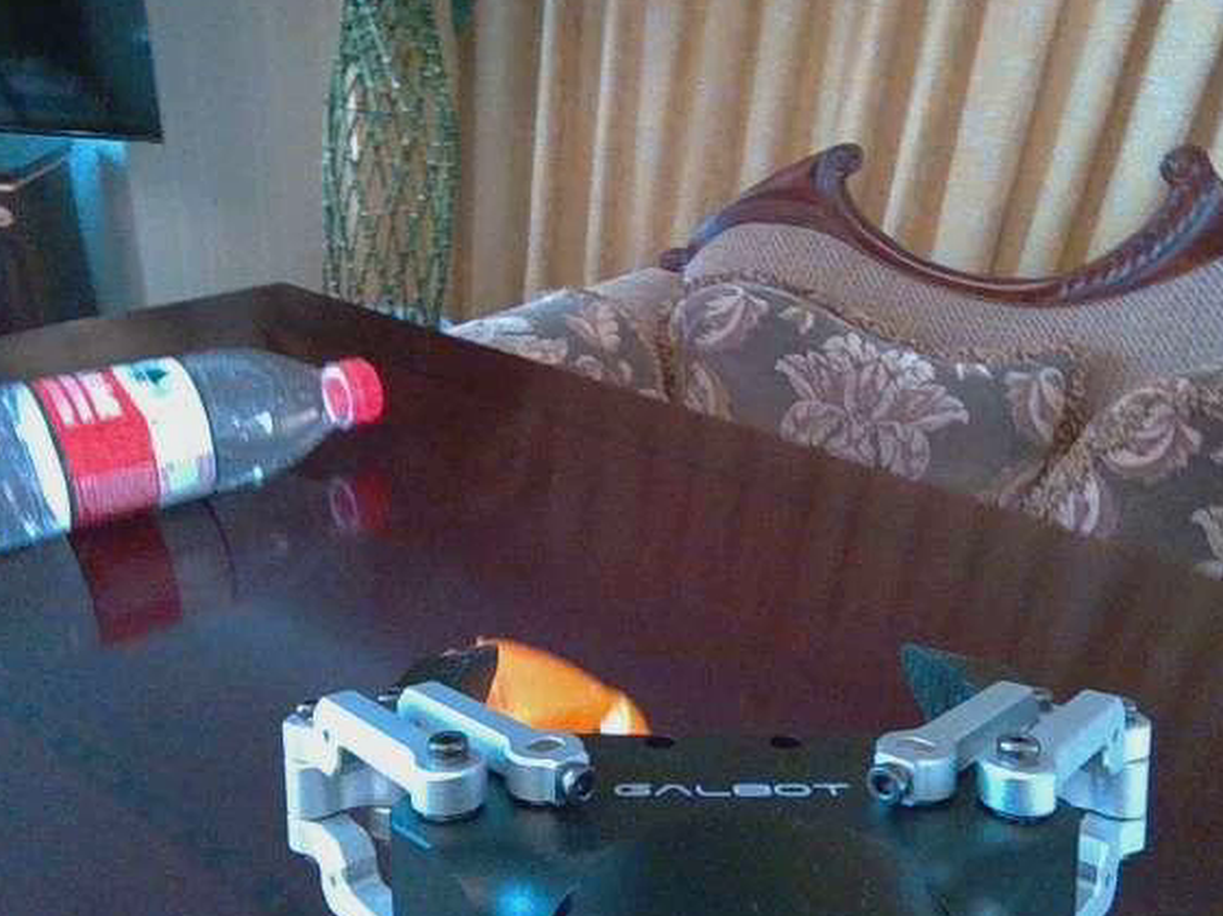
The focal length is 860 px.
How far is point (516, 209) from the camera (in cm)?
259.4
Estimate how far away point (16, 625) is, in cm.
30.4
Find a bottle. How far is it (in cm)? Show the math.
Pixel: (77, 449)
Opposite edges: (150, 360), (185, 500)
Size in pixels = √((185 - 150)² + (500 - 360)²) = 144 px
True size ≈ 6.1 cm
Depth = focal length × true size / size in pixels = 860 × 6.1 / 144 = 36.4 cm
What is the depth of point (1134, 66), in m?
1.76
